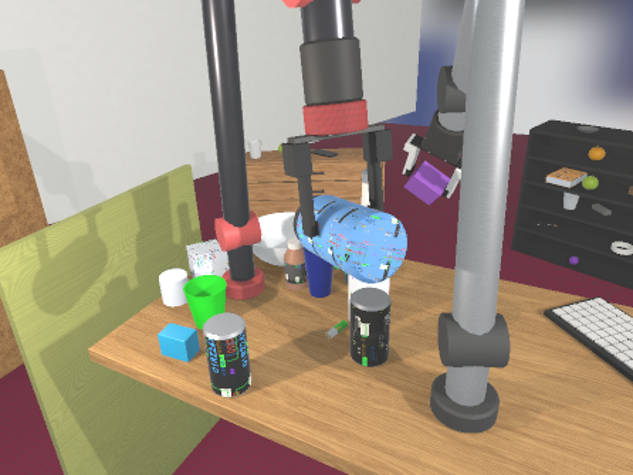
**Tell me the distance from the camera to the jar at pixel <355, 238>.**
50.4 cm or so.

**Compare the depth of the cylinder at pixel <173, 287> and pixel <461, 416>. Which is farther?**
The cylinder at pixel <173, 287> is farther.

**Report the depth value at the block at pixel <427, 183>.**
Approximately 99.0 cm.

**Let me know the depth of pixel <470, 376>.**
Estimated at 69.4 cm.

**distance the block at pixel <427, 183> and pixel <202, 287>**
Roughly 49.5 cm.

